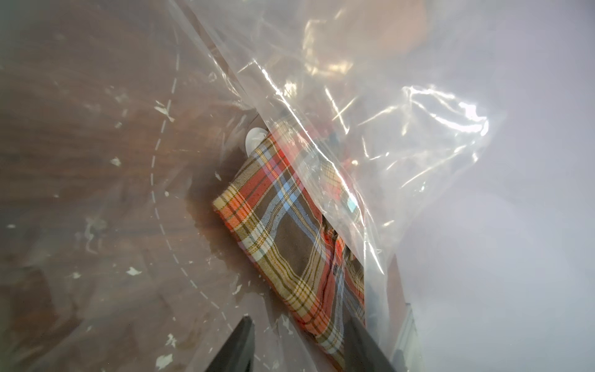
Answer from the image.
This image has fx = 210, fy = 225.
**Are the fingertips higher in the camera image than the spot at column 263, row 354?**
Yes.

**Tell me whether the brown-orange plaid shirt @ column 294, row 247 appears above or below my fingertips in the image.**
The brown-orange plaid shirt @ column 294, row 247 appears above the fingertips in the image.

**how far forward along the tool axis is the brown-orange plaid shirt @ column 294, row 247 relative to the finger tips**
10.5 cm from the fingertips.

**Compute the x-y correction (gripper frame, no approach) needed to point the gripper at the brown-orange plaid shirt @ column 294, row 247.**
The gripper should go 0.3 cm left and 5.7 cm down.

